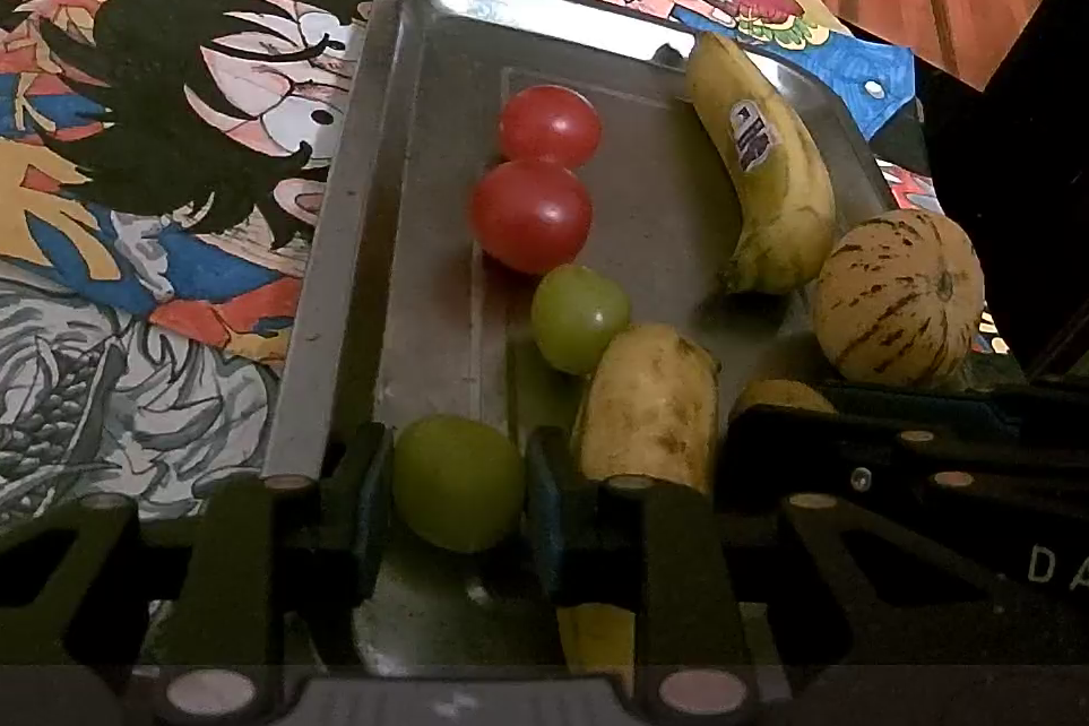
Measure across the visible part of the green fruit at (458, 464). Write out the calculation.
Physical span ≈ 2.5 cm
Edges: (458, 417), (458, 551)
Span in the image = 551 − 417 = 134 px
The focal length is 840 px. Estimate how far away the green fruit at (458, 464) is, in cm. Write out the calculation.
Depth = focal length × physical span / span in the image = 840 × 2.5 / 134 = 15.7 cm
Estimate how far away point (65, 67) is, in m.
0.24
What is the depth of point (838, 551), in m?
0.08
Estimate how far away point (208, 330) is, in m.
0.18
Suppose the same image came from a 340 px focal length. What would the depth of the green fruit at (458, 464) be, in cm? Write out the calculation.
Depth = focal length × physical span / span in the image = 340 × 2.5 / 134 = 6.3 cm
